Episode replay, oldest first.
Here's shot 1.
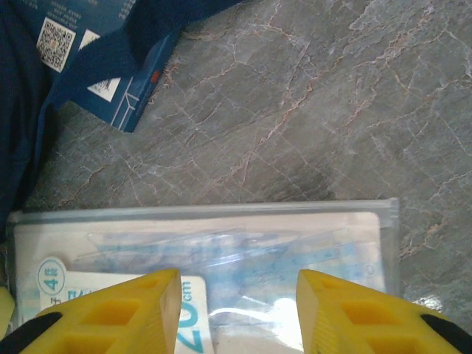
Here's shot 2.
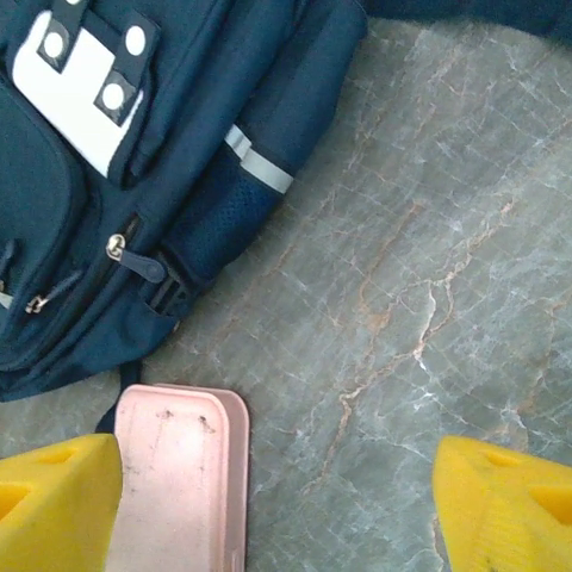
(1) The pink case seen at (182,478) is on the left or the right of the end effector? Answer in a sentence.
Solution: From the hand's current position, the pink case seen at (182,478) is to the left.
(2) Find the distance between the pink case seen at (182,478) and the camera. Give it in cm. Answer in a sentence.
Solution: In camera coordinates, the pink case seen at (182,478) has a depth of 26.7 cm.
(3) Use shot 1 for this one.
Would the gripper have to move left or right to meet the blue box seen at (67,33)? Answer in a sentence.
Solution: The lateral correction needed for the blue box seen at (67,33) is to the left.
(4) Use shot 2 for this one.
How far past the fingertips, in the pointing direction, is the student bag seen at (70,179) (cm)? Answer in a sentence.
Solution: Along the gripper's pointing direction, the student bag seen at (70,179) lies ahead of the fingertips by 19.9 cm.
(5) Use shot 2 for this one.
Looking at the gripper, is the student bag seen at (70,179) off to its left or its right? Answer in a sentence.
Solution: In the photo, the student bag seen at (70,179) is found to the left of the gripper.
